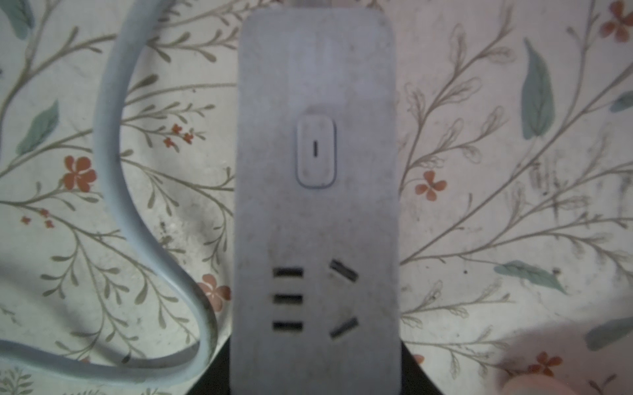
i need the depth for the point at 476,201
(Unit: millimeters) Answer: 95mm
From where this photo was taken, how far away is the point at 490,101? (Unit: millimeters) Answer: 88mm
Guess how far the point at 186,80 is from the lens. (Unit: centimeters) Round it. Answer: 9cm
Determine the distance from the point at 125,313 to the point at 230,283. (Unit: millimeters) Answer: 55mm
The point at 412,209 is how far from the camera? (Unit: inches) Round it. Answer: 4in
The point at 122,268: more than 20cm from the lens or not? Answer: no
